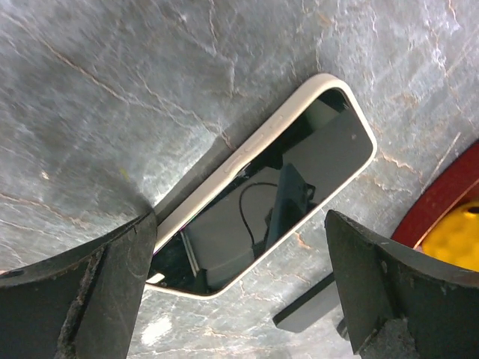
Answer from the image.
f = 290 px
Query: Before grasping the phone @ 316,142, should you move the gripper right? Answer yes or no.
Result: Yes.
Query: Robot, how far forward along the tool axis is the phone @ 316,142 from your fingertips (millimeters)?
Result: 34 mm.
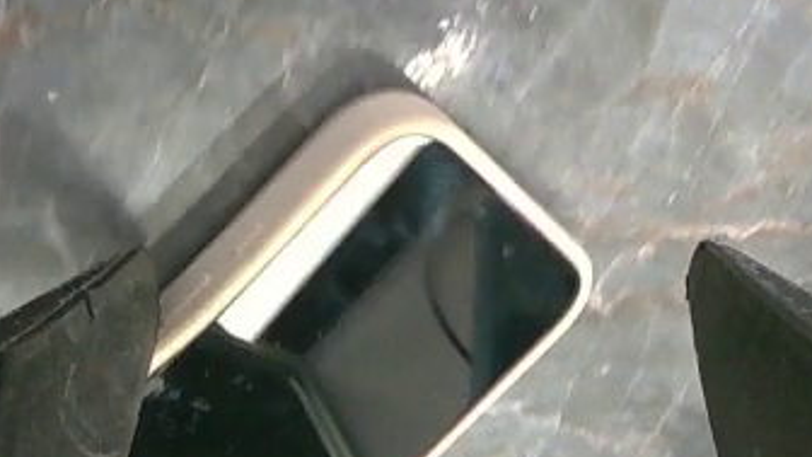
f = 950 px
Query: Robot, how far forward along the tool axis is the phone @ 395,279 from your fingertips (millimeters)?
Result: 9 mm.
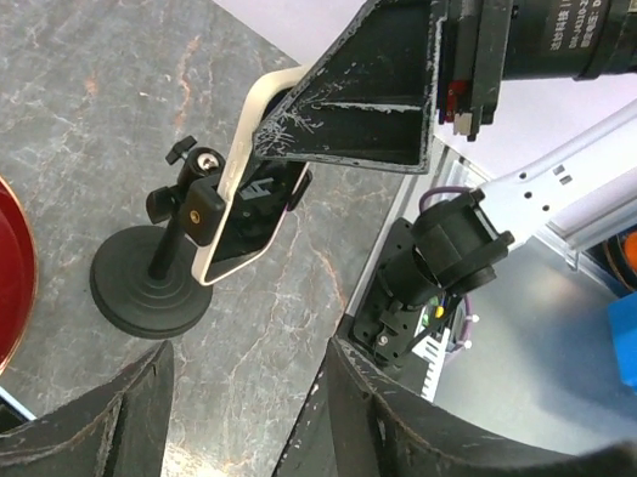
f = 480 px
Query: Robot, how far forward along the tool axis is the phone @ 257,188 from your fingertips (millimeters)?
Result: 151 mm.
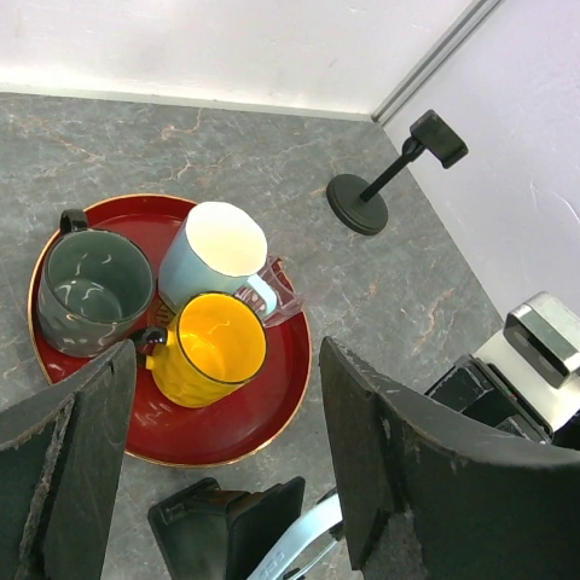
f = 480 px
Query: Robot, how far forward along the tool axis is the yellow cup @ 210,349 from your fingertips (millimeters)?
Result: 183 mm.
